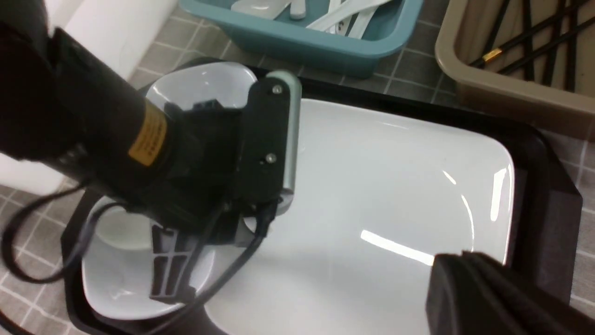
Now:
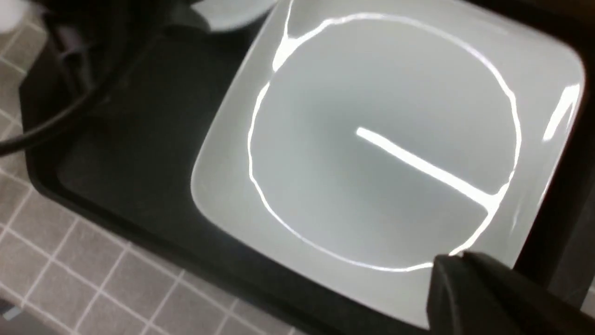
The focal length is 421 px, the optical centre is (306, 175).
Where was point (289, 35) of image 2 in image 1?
hidden
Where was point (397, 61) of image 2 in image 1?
[364, 172]
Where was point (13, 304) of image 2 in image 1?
out of view
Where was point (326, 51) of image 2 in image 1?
[306, 173]
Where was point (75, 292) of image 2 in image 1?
out of view
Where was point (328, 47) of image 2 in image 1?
[308, 170]
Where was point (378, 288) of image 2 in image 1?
out of view
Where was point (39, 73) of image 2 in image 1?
[78, 225]
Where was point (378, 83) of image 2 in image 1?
[352, 192]
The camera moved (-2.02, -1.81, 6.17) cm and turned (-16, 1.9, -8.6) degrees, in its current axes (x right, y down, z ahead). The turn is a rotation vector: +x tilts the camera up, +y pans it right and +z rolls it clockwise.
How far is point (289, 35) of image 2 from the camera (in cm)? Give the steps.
Same point in image 1: hidden, so can't triangulate
Depth by eye ≈ 34.0 cm
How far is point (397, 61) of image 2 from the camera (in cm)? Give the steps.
Same point in image 1: (364, 172)
Lens distortion: small
Without the rotation = (364, 172) rotated by (16, -1.9, 8.6) degrees = (361, 60)
Parallax in x = 361 − 397 = -36 px
Pixels from centre = 361 − 306 = 55 px
Depth = (focal length × move right − pixels from centre × move ahead) / parallax = (421 × (-2.02) − 55 × 6.17) / (-36) = (-850.42 − 339.35) / (-36) = -1189.77 / (-36) = 33.0 cm
